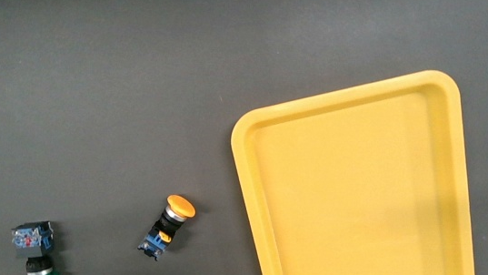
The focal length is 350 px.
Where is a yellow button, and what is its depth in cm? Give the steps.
Location: (181, 207)
Opposite edges: (170, 196), (192, 217)
Apparent span = sqrt((192 - 170)**2 + (217 - 196)**2) = 30 px
True span ~ 3.7 cm
Distance from the camera = focal length * true span / apparent span = 350 * 3.7 / 30 = 43.2 cm
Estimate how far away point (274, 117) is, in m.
0.399
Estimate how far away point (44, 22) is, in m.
0.404
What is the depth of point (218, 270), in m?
0.477
